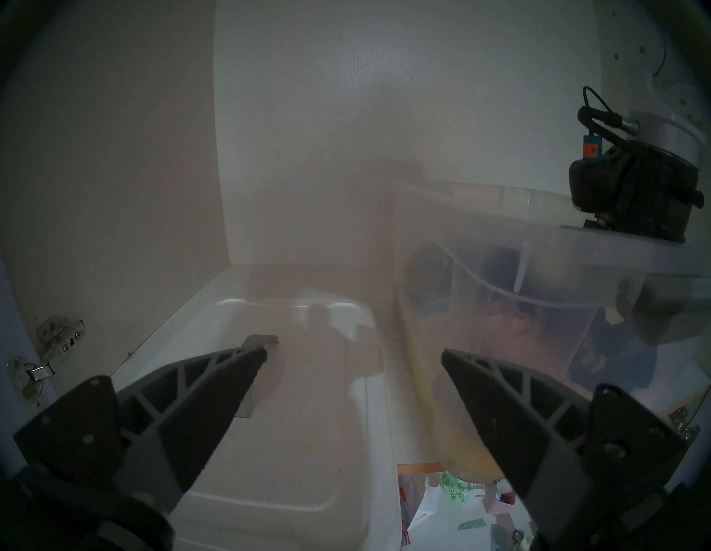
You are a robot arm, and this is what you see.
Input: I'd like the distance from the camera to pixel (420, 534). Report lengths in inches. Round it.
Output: 28 inches
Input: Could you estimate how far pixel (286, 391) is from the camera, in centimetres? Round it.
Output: 29 centimetres
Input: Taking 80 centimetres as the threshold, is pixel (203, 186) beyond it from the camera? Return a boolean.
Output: false
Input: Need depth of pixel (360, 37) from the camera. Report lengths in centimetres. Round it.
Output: 50 centimetres
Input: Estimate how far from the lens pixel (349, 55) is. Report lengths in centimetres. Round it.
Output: 52 centimetres
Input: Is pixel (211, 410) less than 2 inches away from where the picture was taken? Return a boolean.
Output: false
